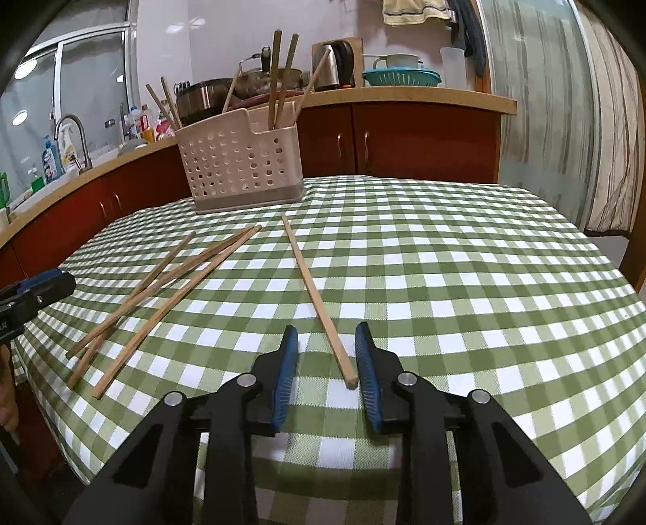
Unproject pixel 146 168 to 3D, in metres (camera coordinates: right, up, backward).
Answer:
(-0.670, 0.389, -0.690)

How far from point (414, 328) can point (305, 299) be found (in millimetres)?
73

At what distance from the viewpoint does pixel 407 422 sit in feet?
0.207

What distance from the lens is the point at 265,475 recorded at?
0.246 feet

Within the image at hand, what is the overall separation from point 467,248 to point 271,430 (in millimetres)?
208

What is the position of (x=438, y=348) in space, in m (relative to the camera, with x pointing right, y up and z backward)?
(0.061, -0.041, -0.119)

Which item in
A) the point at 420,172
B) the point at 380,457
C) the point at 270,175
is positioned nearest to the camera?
the point at 380,457

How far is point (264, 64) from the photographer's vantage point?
591mm

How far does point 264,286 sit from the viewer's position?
0.184 metres

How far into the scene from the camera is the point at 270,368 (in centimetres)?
8.9

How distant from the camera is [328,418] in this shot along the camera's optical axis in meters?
0.097

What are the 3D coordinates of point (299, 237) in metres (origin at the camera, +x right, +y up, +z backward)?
(-0.025, 0.035, -0.244)

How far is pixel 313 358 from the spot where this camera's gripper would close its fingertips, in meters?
0.012

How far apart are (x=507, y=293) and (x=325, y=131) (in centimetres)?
60.6

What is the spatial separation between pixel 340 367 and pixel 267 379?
0.138ft

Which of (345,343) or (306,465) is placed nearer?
(306,465)

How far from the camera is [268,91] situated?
0.758 m

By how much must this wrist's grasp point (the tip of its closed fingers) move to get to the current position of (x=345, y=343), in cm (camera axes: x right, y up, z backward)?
(1.0, -0.2, -0.1)

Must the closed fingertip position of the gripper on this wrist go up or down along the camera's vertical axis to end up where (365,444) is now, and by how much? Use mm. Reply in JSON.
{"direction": "down", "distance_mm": 35}

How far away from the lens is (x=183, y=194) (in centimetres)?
88.4

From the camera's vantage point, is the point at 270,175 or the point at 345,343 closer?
the point at 345,343

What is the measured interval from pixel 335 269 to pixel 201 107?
1105mm

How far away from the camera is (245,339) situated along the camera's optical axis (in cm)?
14.0

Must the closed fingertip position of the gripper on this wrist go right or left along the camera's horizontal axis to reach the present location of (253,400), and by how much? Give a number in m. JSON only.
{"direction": "left", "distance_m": 0.025}

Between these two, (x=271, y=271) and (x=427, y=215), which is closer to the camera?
(x=271, y=271)

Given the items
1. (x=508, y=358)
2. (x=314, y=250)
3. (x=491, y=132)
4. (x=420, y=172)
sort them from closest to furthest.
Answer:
(x=508, y=358) → (x=314, y=250) → (x=491, y=132) → (x=420, y=172)

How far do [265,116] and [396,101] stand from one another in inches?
13.27
